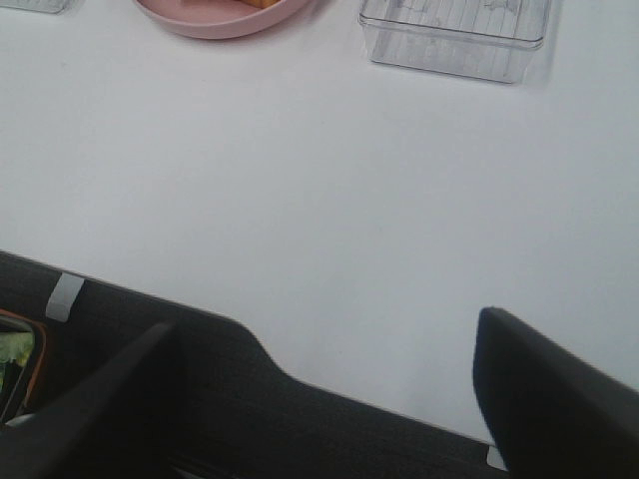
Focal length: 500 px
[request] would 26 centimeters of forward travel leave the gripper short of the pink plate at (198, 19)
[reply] yes
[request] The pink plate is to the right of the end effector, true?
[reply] no
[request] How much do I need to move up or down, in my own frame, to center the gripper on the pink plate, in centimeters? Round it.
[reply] 9 centimeters up
